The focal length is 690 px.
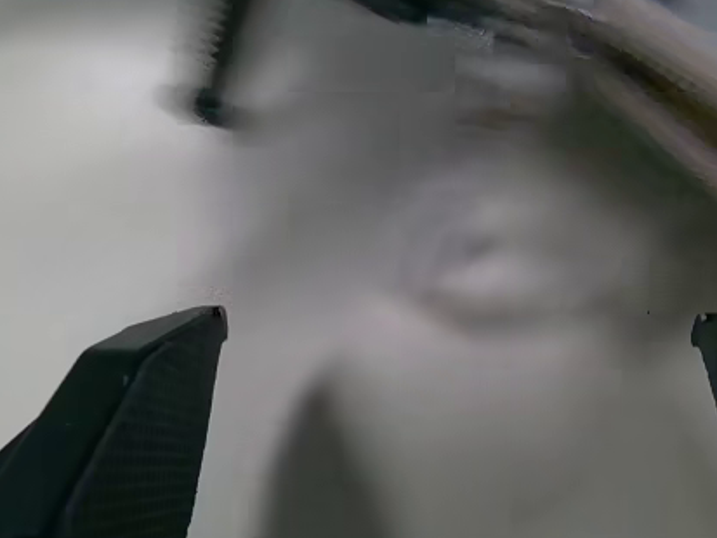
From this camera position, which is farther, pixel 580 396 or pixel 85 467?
pixel 580 396

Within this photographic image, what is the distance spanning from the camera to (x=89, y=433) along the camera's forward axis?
6.5 centimetres

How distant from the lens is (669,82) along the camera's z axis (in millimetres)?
85

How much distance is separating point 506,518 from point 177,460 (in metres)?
0.05

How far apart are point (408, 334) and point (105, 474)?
0.240 ft

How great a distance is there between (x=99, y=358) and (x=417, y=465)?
2.31 inches

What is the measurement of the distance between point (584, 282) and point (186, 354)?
0.256 feet

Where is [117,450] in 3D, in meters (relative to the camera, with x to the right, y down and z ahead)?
(-0.023, 0.017, 0.066)

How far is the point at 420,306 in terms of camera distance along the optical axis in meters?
0.13

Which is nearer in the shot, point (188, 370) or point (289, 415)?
point (188, 370)

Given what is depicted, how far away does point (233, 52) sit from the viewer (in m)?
0.15

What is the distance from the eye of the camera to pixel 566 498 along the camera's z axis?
0.344ft

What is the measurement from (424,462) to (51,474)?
2.63 inches

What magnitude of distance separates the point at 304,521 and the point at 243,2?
10.0 cm

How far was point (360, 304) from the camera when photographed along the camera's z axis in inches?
5.26

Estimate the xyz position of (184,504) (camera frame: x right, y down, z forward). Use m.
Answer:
(-0.021, 0.029, 0.083)

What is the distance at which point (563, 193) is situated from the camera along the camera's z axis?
0.468 ft

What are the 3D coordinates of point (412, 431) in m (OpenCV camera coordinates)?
(0.009, 0.028, 0.117)

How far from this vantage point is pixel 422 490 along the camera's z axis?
111 millimetres

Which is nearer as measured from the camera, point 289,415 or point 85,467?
point 85,467

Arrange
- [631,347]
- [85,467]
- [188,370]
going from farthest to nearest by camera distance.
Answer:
[631,347] > [188,370] > [85,467]

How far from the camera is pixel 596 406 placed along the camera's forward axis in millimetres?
113

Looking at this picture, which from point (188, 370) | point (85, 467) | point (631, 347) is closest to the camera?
point (85, 467)
